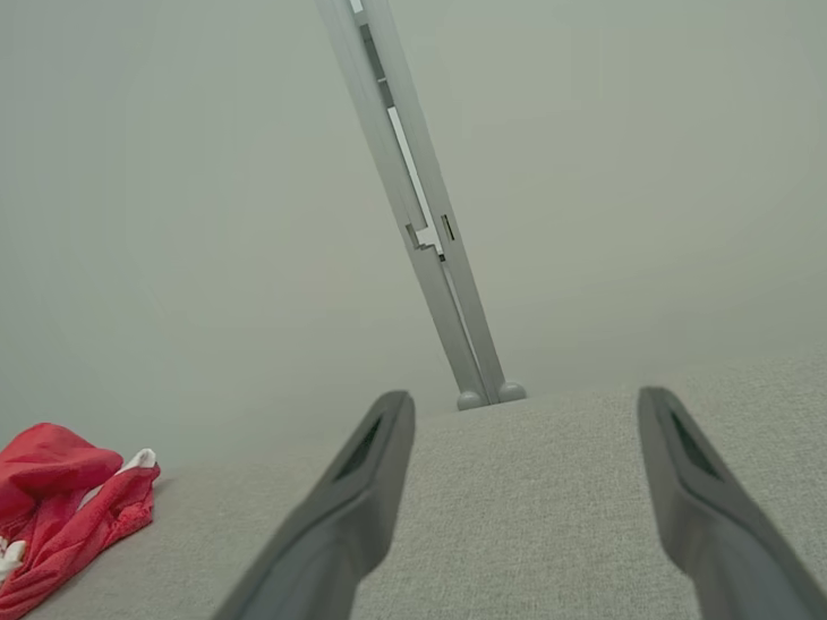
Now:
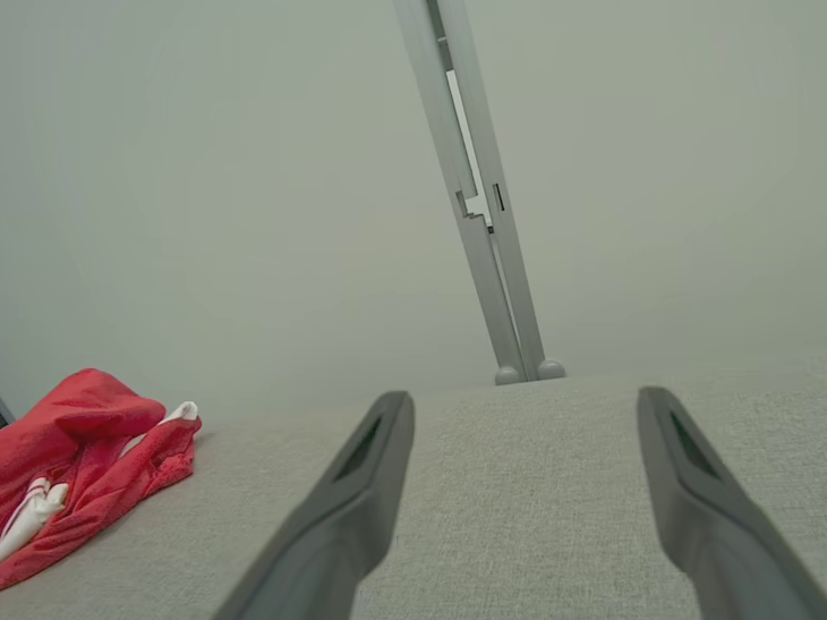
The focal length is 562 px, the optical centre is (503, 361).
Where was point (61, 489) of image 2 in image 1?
[19, 546]
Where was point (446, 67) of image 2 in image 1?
[388, 104]
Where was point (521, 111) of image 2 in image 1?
[463, 144]
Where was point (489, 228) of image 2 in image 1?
[441, 257]
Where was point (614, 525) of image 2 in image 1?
[559, 540]
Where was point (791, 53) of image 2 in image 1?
[712, 79]
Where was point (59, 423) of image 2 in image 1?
[14, 480]
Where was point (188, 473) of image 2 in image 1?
[148, 521]
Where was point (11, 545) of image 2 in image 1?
out of view
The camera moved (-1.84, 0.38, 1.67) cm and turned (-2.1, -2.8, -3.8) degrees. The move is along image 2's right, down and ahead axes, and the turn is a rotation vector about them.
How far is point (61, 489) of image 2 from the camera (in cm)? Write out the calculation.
Same point in image 1: (19, 546)
Lens distortion: too large to triangulate
Depth by eye ~ 41.3 cm
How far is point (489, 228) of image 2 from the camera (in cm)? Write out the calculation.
Same point in image 1: (441, 257)
Lens distortion: small
Corrected for the turn = (441, 257) rotated by (2.1, 2.8, 3.8) degrees = (476, 233)
Parallax in x = 476 - 489 = -13 px
Pixels from centre = 476 - 503 = -27 px
Depth = (focal length * move right - pixels from centre * move ahead) / parallax = (562 * (-1.84) - (-27) * 1.67) / (-13) = (-1034.08 - (-45.09)) / (-13) = -988.99 / (-13) = 76.1 cm
